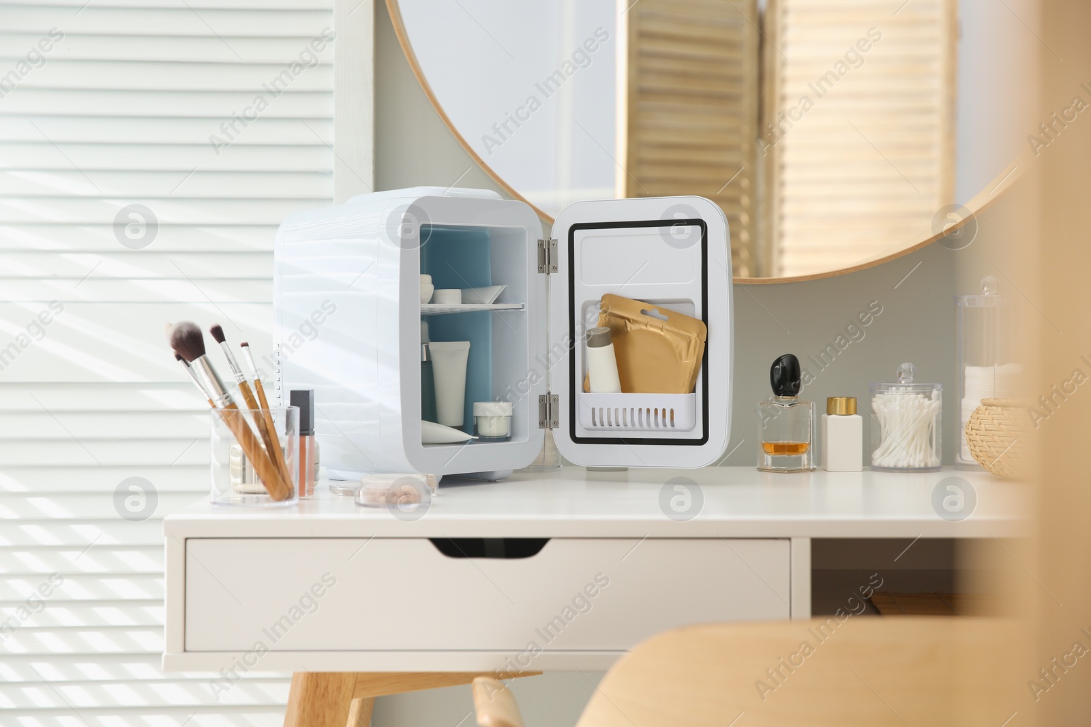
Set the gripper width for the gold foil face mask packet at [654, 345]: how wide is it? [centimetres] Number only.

11.4

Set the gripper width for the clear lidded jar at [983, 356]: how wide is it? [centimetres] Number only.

6.1

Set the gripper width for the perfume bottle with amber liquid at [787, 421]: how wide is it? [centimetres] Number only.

5.3

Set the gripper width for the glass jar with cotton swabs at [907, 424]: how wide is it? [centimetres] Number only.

6.6

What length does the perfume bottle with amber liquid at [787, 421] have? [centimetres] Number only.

11.5

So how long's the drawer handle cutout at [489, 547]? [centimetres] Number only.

9.0

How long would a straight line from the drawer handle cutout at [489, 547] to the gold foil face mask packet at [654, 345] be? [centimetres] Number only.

26.7

